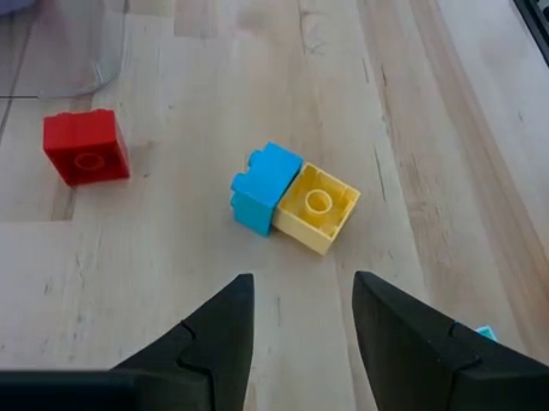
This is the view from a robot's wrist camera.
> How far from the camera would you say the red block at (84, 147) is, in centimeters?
~17.8 cm
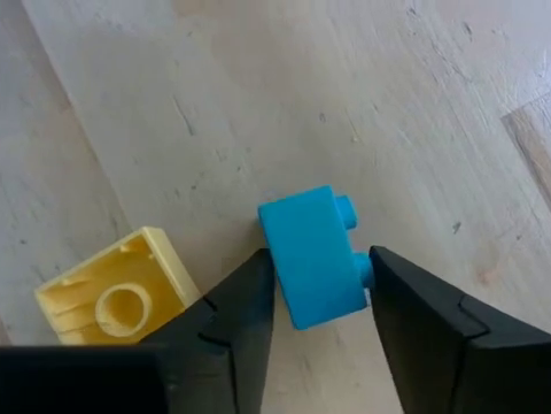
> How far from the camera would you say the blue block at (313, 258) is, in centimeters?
~9.4 cm
